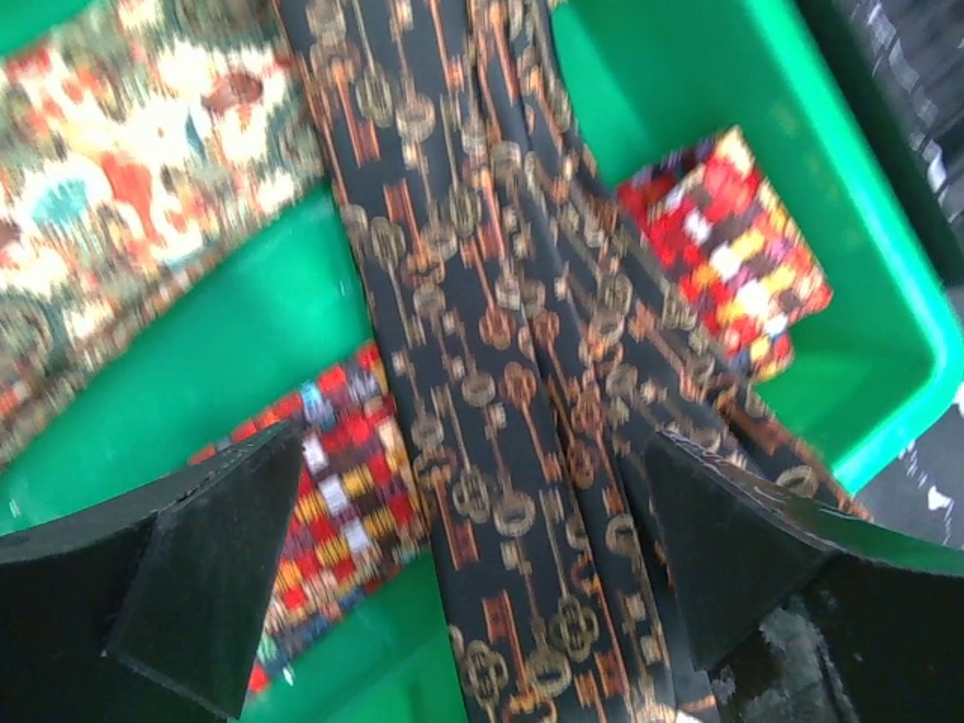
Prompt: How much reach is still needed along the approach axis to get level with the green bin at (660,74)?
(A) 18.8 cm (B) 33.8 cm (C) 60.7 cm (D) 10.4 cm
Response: D

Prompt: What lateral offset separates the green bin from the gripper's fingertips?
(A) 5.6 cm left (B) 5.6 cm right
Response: B

